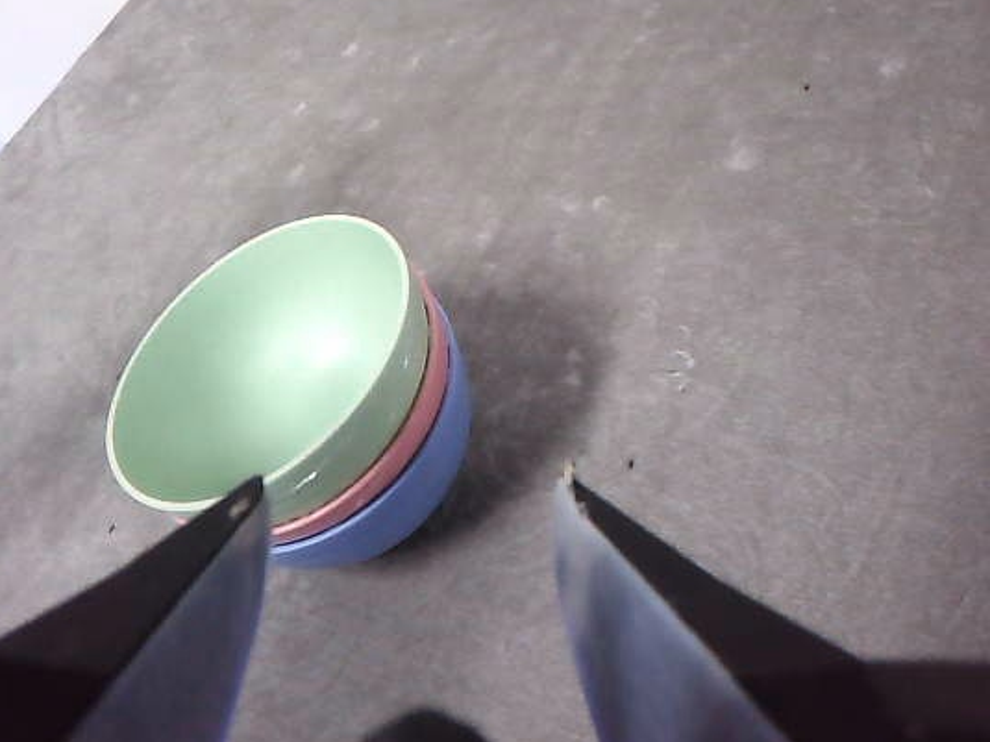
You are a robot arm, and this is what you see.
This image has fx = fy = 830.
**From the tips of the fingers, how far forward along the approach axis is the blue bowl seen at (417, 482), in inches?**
It's 7.1 inches.

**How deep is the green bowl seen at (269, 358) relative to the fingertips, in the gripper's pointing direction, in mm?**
Looks like 278 millimeters.

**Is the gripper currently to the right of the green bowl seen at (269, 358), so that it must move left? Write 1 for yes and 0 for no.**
1

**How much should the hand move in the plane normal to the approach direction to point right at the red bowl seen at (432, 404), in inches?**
The in-plane displacement from the gripper axis to the red bowl seen at (432, 404) amounts to 0.3 inches to the right and 2.9 inches down.

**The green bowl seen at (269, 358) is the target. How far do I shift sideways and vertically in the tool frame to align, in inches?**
Move the gripper 2.9 inches to the left and 3.6 inches down.

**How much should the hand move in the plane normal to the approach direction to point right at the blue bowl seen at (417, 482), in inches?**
The alignment correction needed for the blue bowl seen at (417, 482) in gripper coordinates is 0.1 inches to the right and 4.2 inches down.

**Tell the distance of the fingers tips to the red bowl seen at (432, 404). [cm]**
20.1 centimeters, roughly.

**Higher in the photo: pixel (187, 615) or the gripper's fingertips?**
In the photo, the gripper's fingertips appear higher than pixel (187, 615).

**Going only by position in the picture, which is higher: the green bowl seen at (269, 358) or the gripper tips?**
The green bowl seen at (269, 358) is higher in the picture.

